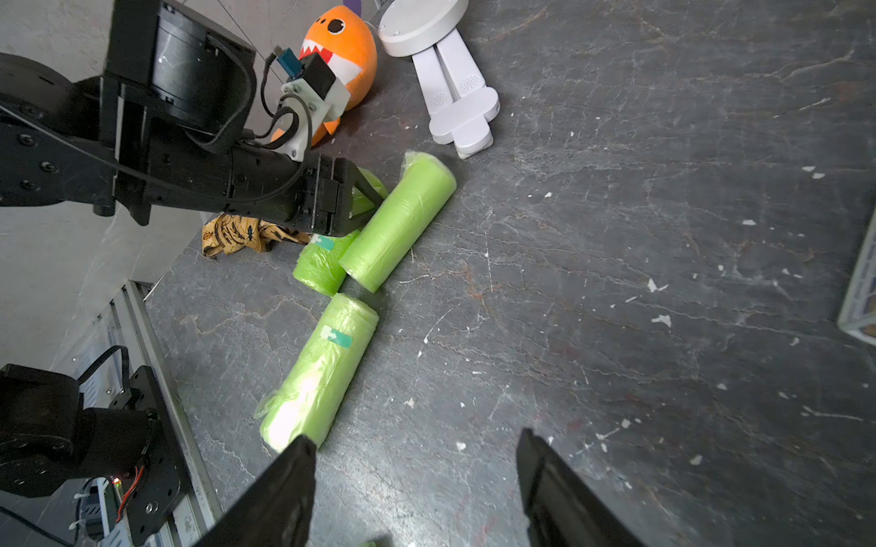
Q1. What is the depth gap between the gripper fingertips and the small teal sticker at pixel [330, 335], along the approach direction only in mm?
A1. 154 mm

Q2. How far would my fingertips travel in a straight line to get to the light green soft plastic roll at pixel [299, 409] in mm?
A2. 198 mm

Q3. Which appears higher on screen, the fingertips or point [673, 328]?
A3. point [673, 328]

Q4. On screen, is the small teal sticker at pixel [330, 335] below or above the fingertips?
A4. above

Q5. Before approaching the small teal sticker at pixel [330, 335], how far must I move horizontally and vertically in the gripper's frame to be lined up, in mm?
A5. 82 mm left, 76 mm down

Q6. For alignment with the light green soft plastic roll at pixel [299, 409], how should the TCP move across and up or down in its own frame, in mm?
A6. 103 mm left, 121 mm down

